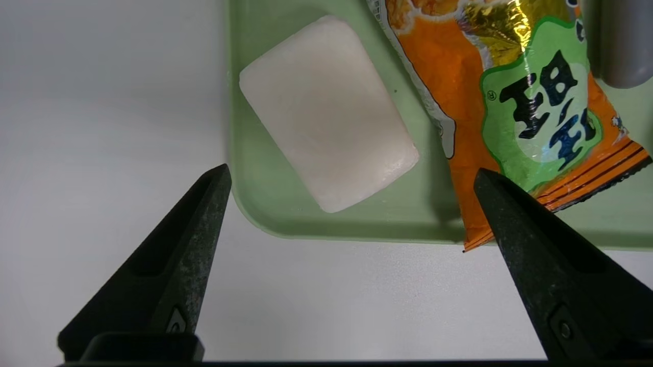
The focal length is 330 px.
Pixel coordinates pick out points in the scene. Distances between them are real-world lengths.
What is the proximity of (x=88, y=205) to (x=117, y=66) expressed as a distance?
0.291ft

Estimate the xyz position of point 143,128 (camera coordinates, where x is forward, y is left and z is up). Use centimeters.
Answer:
(18.8, 10.5, 3.3)

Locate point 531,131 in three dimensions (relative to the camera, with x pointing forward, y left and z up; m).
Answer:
(0.131, -0.083, 0.022)

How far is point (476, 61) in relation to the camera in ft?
0.427

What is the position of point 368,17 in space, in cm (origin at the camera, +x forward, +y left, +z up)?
(16.9, -2.2, 8.7)

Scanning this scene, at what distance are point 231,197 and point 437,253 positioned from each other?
0.457 ft

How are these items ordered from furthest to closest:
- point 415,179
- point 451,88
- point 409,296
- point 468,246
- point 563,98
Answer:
point 409,296 → point 415,179 → point 468,246 → point 451,88 → point 563,98

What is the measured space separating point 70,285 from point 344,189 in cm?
20.2

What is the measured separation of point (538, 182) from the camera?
14.6cm

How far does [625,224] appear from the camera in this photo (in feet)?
0.698

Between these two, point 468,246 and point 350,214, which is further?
point 350,214

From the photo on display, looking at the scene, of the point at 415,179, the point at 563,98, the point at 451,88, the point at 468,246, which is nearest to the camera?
the point at 563,98

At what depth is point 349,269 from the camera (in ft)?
0.730

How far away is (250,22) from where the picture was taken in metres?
0.169

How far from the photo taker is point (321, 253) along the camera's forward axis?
218 millimetres

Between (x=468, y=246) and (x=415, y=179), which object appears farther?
(x=415, y=179)

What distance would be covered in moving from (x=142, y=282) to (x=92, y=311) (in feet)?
0.033

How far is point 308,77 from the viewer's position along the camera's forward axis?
0.504 ft

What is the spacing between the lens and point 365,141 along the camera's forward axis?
0.164 meters

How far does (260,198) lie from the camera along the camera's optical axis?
0.202 m

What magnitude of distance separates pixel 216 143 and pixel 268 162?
3.2 centimetres

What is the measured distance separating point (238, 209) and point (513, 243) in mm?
155

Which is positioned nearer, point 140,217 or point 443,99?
point 443,99
